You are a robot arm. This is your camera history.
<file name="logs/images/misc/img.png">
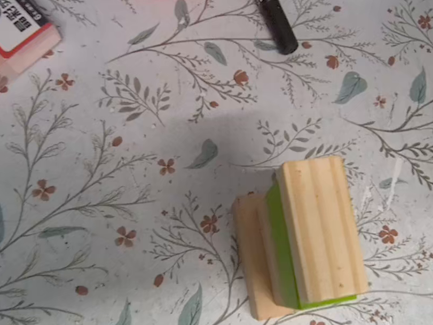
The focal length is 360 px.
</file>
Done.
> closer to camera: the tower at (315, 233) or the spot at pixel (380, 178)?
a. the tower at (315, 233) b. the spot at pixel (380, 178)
a. the tower at (315, 233)
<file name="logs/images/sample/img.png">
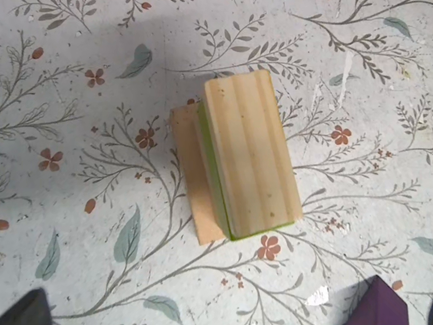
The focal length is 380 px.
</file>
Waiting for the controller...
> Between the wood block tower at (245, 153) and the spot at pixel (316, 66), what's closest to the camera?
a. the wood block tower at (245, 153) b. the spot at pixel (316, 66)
a. the wood block tower at (245, 153)
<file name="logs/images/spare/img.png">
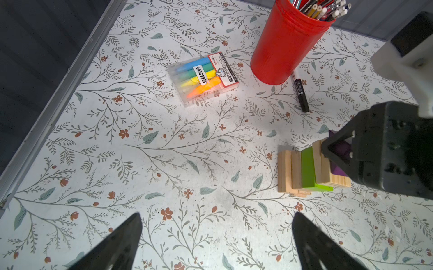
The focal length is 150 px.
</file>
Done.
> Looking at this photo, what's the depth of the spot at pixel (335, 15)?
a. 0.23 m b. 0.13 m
a. 0.23 m
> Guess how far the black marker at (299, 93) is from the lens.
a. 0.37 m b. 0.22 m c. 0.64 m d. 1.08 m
a. 0.37 m
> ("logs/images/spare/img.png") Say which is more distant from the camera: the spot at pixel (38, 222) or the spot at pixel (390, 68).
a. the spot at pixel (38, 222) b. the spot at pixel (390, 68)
a. the spot at pixel (38, 222)
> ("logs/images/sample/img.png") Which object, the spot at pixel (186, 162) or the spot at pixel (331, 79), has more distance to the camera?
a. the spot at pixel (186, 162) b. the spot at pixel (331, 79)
b. the spot at pixel (331, 79)
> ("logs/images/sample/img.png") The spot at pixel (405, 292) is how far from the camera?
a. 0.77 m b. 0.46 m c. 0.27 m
c. 0.27 m
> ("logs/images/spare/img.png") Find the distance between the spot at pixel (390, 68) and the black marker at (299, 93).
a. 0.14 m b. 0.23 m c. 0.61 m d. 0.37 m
b. 0.23 m
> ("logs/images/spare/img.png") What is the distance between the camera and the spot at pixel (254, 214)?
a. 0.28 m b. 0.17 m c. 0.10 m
a. 0.28 m
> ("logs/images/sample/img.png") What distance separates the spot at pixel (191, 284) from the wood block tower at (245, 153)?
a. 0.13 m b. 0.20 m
a. 0.13 m
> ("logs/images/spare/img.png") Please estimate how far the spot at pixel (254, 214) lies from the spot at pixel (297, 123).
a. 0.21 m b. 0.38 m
a. 0.21 m
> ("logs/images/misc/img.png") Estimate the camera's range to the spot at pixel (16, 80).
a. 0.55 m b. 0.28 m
b. 0.28 m
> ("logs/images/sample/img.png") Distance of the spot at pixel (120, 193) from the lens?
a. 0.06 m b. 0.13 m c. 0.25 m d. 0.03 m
c. 0.25 m
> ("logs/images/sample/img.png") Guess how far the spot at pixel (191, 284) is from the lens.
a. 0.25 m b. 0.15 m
a. 0.25 m
